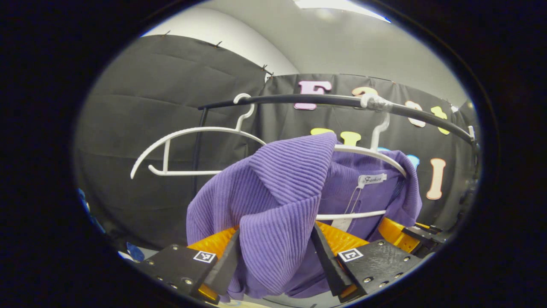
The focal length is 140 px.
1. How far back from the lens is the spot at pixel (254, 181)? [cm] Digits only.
11.9
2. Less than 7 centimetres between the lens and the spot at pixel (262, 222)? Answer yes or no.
no
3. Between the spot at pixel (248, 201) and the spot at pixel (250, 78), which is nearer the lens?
spot at pixel (248, 201)
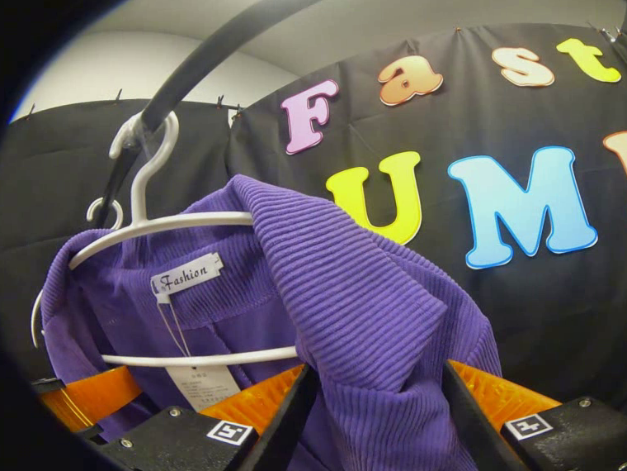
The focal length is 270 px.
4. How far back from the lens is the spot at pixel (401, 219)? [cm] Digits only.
67.0
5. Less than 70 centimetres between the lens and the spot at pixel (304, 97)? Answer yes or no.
no
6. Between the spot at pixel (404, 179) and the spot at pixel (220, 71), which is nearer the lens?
spot at pixel (404, 179)
